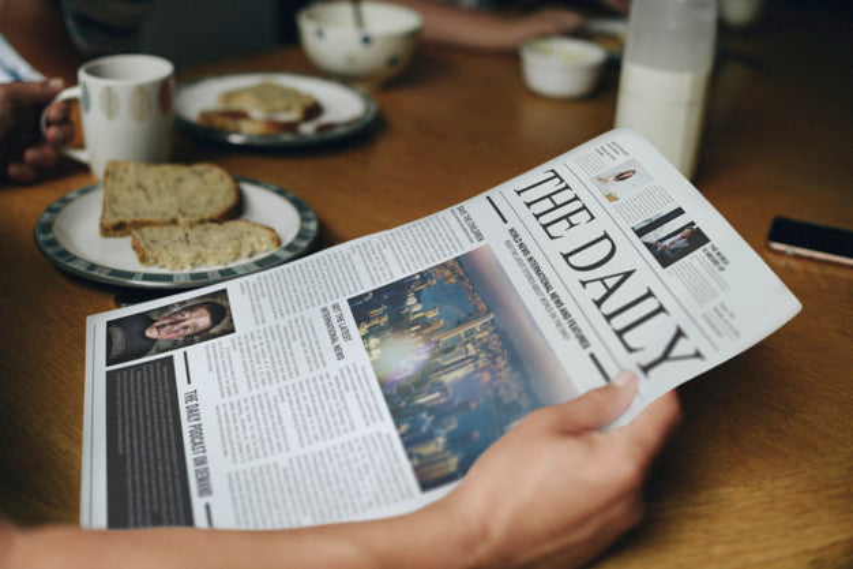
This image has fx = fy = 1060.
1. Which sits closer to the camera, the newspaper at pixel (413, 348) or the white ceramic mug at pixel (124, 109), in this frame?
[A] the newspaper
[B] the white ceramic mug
[A] the newspaper
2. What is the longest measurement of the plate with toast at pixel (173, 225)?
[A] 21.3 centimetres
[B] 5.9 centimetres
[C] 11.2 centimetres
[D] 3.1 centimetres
[A] 21.3 centimetres
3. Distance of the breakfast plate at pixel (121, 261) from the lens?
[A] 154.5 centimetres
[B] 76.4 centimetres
[B] 76.4 centimetres
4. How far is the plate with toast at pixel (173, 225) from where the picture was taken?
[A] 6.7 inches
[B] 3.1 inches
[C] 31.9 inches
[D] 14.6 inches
[C] 31.9 inches
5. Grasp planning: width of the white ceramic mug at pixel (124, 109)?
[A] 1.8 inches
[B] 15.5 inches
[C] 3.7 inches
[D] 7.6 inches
[C] 3.7 inches
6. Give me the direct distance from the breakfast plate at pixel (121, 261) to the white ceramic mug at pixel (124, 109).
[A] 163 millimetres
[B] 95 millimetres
[A] 163 millimetres
